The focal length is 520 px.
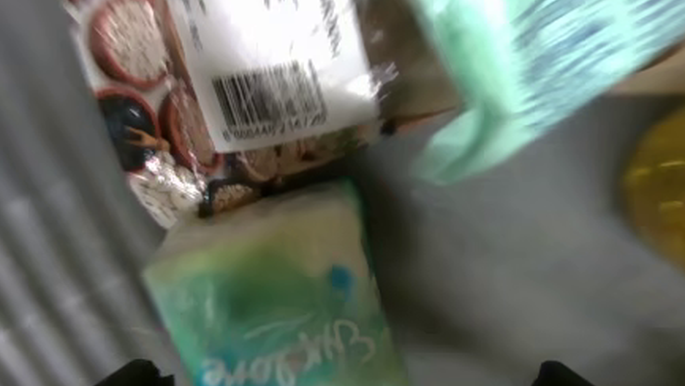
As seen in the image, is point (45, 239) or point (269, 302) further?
point (45, 239)

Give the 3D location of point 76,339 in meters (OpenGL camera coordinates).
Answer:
(-0.082, -0.045, -0.155)

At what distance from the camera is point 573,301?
0.522ft

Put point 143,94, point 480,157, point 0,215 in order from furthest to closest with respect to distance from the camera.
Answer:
point 0,215
point 143,94
point 480,157

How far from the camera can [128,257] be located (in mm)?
151

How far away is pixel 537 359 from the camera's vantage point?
0.162m

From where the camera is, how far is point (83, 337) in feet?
0.507

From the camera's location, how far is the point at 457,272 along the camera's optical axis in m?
0.157

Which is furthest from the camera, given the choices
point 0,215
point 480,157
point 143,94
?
point 0,215

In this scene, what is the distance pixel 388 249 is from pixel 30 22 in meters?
0.117

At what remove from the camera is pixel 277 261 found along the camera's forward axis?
0.109 m

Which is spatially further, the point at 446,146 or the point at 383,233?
the point at 383,233

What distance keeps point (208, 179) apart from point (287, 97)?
0.033m

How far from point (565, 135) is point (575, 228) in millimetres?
29

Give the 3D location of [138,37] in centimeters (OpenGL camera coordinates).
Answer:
(-4.7, 3.6, -11.9)

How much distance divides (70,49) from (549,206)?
14.3 centimetres

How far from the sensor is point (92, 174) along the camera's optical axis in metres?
0.146

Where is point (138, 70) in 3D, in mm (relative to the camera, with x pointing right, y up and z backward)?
(-48, 29, -121)

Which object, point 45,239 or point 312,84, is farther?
point 45,239

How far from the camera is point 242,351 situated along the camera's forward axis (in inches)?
4.30

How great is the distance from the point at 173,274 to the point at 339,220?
3.8cm

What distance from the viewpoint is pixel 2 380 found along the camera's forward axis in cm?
15.5

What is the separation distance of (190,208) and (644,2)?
0.366 feet
